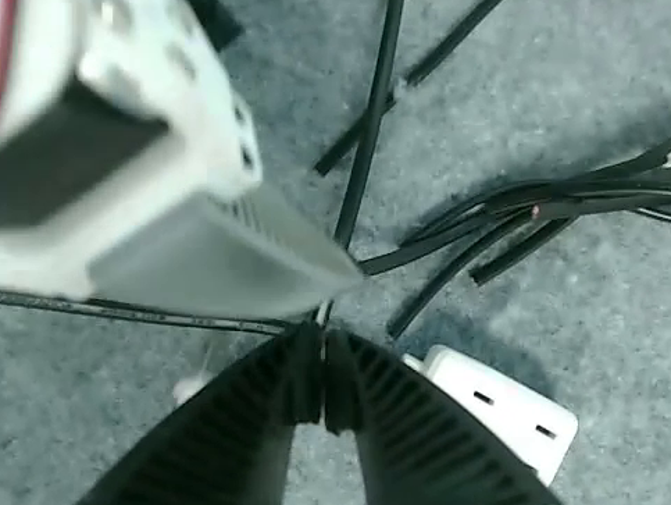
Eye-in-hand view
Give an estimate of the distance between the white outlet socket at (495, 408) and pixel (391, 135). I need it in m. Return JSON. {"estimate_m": 0.095}
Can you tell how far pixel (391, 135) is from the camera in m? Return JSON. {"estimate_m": 0.214}
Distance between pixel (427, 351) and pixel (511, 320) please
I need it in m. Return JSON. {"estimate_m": 0.031}
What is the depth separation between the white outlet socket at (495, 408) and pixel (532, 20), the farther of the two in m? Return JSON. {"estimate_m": 0.034}
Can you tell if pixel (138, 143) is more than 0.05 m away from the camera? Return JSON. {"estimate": true}
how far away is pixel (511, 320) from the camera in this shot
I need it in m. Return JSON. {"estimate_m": 0.210}
